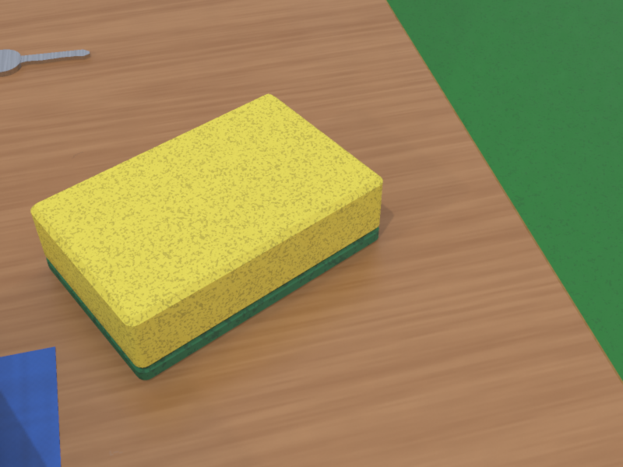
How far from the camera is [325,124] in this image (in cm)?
37.2

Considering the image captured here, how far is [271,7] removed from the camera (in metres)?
0.441

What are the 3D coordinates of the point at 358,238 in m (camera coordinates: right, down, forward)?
(0.017, 0.002, 0.311)

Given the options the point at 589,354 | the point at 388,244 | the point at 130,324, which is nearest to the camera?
the point at 130,324

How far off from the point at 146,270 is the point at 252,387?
0.051m

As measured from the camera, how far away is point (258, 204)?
0.954 feet

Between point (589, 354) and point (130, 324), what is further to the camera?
point (589, 354)

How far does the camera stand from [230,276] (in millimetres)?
273

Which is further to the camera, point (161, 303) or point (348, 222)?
point (348, 222)

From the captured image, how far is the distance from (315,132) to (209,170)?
0.143 ft

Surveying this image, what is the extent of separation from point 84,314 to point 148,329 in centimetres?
4.6

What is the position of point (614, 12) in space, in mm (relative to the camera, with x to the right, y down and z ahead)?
(634, -461, 1771)

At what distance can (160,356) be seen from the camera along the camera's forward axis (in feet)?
0.895

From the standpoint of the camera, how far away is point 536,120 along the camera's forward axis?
1517mm

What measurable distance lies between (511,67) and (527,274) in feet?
4.589

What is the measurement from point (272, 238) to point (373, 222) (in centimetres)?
4.9

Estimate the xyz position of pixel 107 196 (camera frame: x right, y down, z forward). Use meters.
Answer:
(-0.071, -0.013, 0.294)

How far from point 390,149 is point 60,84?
157 mm

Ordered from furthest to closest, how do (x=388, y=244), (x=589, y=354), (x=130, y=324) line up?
(x=388, y=244), (x=589, y=354), (x=130, y=324)

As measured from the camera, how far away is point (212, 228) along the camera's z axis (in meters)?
0.283

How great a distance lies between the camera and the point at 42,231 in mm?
290

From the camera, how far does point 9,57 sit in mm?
403
